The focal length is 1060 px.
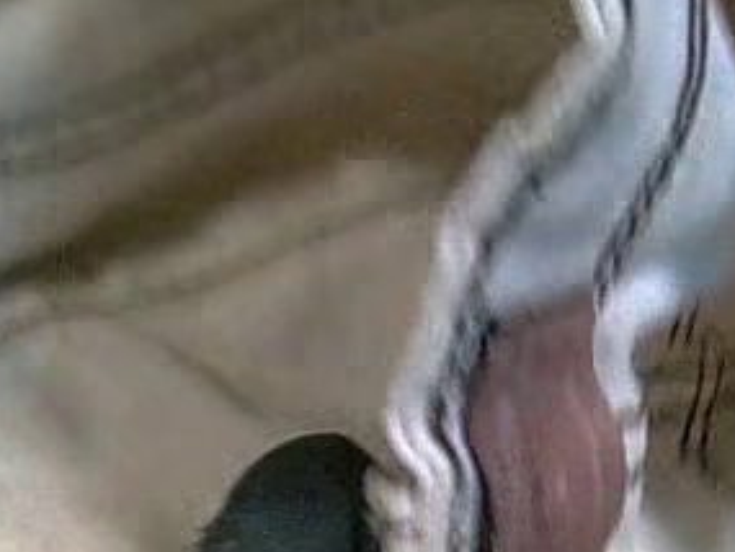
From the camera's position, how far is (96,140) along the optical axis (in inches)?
4.58

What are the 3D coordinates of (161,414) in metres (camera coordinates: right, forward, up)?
(-0.024, 0.123, -0.016)

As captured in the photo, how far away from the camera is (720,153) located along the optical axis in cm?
9.9

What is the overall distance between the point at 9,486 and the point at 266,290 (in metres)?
0.035

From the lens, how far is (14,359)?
0.409ft

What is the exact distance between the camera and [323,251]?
12.3 centimetres

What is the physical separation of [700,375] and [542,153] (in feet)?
0.236

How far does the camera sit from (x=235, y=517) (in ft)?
0.263

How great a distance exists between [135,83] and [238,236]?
22 mm

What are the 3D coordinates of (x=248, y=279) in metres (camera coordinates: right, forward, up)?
(-0.014, 0.126, -0.001)

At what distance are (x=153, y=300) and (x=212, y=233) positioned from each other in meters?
0.011

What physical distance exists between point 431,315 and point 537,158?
14mm

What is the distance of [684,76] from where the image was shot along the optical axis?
0.278ft

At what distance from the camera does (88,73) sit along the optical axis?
0.110 meters

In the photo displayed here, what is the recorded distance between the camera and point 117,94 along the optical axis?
11.3 cm

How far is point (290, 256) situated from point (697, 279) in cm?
4.7

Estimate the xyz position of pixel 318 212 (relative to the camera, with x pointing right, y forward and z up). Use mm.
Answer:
(-5, 123, 7)

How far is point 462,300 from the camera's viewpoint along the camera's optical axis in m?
0.076
